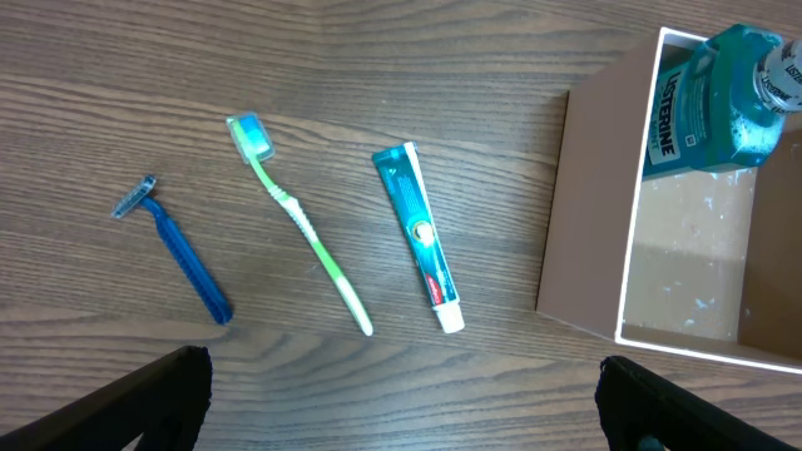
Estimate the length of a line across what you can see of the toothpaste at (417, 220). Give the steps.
True span ≈ 14.3 cm
Edges: (393, 148), (454, 331)
Span in pixels = sqrt((454 - 393)^2 + (331 - 148)^2) = 193 px
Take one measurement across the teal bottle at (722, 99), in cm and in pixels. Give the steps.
True span ≈ 7.5 cm
Edges: (722, 33), (722, 171)
Span in pixels = 171 - 33 = 138 px
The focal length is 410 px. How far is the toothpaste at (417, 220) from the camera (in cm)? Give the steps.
Distance = focal length * true span / span in pixels = 410 * 14.3 / 193 = 30.4 cm
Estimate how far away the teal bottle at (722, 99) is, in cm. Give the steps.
Distance = focal length * true span / span in pixels = 410 * 7.5 / 138 = 22.3 cm
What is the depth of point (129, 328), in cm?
28.8
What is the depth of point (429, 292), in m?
0.298
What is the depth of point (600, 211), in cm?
25.9
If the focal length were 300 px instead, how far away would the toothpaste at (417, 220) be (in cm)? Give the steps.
Distance = focal length * true span / span in pixels = 300 * 14.3 / 193 = 22.2 cm
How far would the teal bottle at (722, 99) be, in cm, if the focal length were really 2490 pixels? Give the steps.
Distance = focal length * true span / span in pixels = 2490 * 7.5 / 138 = 135.3 cm
